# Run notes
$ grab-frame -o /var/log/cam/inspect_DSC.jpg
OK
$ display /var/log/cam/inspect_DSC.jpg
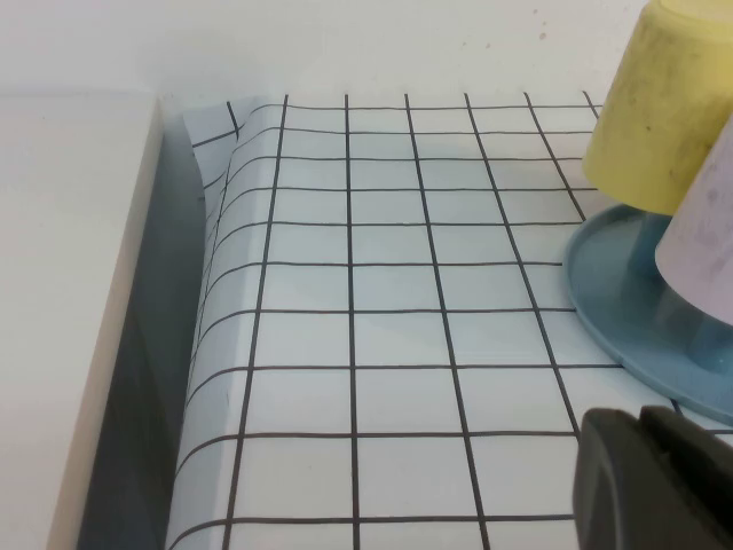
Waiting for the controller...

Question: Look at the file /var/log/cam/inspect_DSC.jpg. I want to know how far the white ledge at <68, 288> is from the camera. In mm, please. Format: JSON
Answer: {"answer_mm": 379}

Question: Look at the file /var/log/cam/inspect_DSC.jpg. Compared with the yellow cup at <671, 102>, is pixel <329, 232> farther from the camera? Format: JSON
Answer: {"answer": true}

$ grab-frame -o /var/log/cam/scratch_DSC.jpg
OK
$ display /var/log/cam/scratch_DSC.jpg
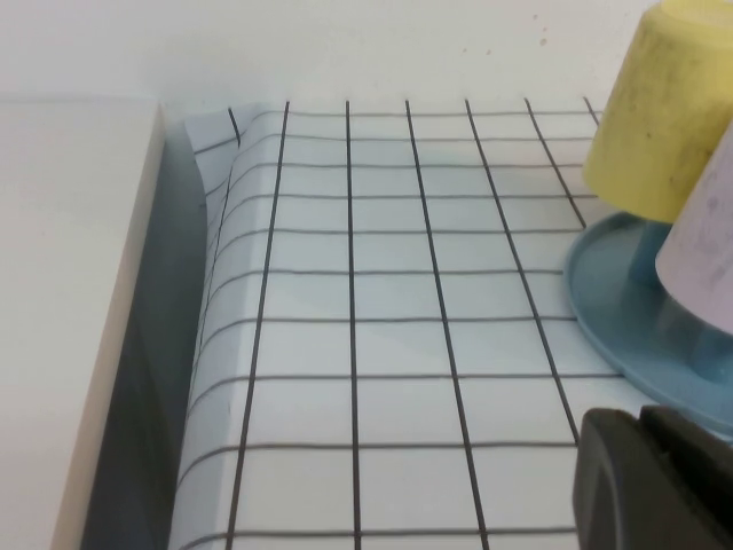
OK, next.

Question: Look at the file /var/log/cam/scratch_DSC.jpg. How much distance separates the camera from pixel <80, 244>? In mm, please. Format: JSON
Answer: {"answer_mm": 416}

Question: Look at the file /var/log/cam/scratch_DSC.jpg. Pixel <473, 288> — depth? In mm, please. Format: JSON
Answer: {"answer_mm": 399}

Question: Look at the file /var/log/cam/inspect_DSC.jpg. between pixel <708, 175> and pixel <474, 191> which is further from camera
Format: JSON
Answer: {"answer": "pixel <474, 191>"}

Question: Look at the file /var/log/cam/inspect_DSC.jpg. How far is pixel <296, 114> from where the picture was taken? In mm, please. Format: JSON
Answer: {"answer_mm": 549}

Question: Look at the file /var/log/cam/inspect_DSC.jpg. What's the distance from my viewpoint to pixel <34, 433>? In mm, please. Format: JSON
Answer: {"answer_mm": 304}

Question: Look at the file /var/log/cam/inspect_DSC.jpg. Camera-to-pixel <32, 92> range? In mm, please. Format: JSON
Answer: {"answer_mm": 547}

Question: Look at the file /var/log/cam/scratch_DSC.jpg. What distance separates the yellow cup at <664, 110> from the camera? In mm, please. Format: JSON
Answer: {"answer_mm": 321}

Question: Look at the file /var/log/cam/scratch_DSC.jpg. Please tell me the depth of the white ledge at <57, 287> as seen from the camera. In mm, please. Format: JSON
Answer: {"answer_mm": 385}

